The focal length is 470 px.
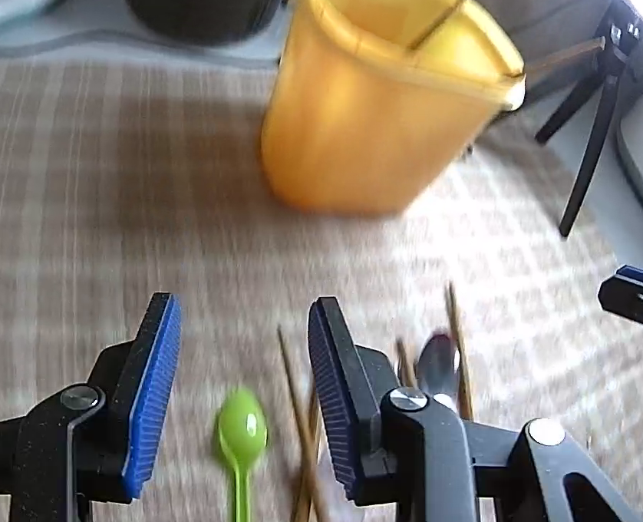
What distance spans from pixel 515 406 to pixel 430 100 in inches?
8.61

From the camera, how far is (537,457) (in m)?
0.07

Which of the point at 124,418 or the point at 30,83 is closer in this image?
the point at 124,418

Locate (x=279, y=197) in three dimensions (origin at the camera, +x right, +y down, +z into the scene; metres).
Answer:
(-0.029, -0.044, 0.324)

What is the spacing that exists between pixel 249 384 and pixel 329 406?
0.17 m

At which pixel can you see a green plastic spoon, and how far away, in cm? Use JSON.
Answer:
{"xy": [242, 442], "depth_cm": 22.7}

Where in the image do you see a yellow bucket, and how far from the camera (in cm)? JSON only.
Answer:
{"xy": [364, 112], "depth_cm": 24.4}

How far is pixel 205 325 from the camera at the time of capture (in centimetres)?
25.8

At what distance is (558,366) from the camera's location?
34.5 centimetres

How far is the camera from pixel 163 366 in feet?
0.32

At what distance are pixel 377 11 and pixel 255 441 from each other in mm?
282

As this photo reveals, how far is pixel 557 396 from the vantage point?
1.079 ft

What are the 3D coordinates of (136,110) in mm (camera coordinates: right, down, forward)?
(-134, -110, 315)

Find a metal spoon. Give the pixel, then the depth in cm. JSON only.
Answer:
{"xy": [439, 365], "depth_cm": 29.3}

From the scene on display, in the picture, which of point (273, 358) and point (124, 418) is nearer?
point (124, 418)

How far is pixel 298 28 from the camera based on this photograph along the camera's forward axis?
242 mm

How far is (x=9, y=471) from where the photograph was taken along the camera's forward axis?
0.197 ft

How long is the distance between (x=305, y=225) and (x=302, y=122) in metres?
0.08

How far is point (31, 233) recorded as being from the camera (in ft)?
0.79

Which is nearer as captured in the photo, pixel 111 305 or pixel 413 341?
pixel 111 305
